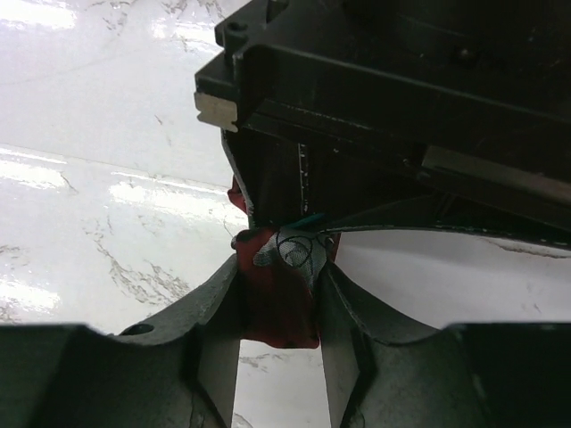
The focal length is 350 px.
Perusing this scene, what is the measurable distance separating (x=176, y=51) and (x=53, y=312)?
15.9 cm

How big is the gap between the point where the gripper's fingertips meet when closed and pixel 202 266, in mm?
53

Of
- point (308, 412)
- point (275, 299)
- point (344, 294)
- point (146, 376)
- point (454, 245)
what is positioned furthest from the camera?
point (308, 412)

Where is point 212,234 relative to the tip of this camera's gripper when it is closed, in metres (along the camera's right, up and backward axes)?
(-0.034, 0.011, -0.030)

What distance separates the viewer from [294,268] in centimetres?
12.7

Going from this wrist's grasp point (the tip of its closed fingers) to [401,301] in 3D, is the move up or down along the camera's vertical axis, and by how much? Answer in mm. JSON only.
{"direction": "down", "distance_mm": 23}

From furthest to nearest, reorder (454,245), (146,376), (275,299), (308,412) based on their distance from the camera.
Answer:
(308,412) > (454,245) > (275,299) > (146,376)

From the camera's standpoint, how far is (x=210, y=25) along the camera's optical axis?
163mm

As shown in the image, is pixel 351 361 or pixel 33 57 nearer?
pixel 351 361

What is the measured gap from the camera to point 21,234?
19.2 cm

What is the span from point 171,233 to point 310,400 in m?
0.117

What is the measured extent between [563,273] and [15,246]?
0.284m

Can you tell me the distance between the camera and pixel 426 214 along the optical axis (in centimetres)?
9.8

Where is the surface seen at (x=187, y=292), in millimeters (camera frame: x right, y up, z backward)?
(-51, -41, -186)

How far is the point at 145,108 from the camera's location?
17.3 centimetres

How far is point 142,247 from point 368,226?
0.413 ft

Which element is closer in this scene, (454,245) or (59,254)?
(454,245)

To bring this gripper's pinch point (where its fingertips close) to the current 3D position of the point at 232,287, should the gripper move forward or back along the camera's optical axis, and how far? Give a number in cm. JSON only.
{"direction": "back", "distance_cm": 3.7}

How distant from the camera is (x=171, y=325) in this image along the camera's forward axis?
0.254 feet

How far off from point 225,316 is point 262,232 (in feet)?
0.135

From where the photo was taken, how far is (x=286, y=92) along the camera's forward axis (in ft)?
0.212

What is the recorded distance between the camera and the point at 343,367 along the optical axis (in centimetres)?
8.3

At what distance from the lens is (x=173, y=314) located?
0.085 metres

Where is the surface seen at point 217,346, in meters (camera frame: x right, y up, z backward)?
(-0.017, -0.033, -0.087)

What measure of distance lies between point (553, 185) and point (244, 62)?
0.189 feet

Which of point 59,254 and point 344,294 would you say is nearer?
point 344,294

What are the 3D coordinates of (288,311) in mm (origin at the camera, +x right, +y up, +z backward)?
(2, -36, -129)
